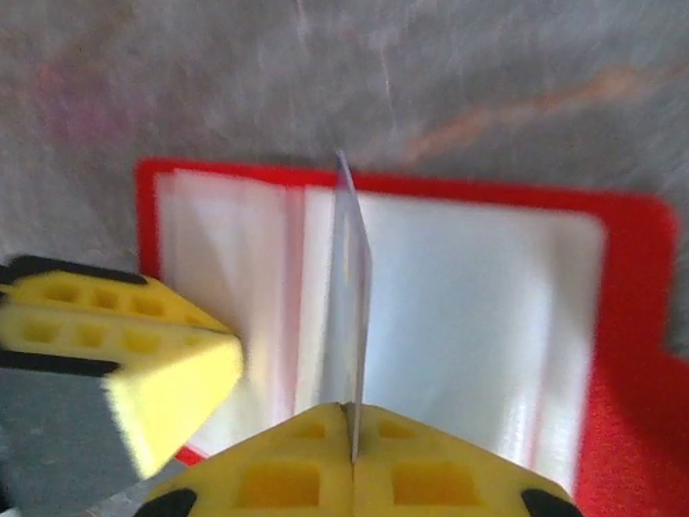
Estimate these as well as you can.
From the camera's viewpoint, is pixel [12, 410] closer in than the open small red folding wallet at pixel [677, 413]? no
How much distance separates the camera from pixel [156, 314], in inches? approximately 6.4 in
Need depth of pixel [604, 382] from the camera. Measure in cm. approximately 10.4 cm
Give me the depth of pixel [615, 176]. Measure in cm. approximately 10.2 cm
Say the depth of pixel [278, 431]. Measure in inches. approximately 3.2 in
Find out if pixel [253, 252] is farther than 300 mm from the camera no
